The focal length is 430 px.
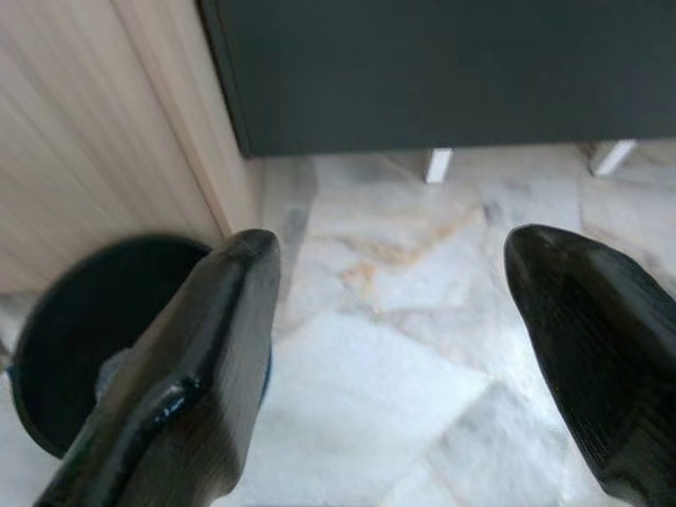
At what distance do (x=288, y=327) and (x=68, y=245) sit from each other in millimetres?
397

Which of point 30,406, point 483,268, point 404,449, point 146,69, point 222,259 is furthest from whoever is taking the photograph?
point 483,268

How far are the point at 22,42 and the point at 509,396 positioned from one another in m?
0.85

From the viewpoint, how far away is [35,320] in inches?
21.46

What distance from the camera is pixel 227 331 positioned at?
0.208ft

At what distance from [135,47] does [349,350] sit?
2.032 feet

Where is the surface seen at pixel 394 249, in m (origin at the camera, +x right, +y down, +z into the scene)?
(0.123, 0.004, 0.923)

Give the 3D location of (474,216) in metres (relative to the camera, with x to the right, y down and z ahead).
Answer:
(0.313, -0.073, 0.971)

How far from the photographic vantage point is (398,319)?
854mm

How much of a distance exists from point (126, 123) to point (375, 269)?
0.58m

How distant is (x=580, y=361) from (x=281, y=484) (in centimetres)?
75.7

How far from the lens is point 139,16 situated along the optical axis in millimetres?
351

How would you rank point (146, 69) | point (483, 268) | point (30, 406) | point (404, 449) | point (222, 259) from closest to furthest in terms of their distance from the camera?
point (222, 259) → point (146, 69) → point (30, 406) → point (404, 449) → point (483, 268)

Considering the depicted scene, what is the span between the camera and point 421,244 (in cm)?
93.2

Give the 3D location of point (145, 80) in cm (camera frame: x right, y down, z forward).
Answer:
(-17.4, -15.2, 38.7)

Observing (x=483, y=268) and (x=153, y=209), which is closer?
(x=153, y=209)

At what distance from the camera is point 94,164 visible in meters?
0.48

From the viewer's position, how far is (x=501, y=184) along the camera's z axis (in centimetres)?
101.4

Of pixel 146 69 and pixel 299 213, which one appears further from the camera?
pixel 299 213

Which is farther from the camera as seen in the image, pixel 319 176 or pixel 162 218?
pixel 319 176

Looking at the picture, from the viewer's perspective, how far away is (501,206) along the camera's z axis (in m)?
0.98

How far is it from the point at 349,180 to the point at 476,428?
1.912 feet

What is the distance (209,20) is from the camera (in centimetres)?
49.5
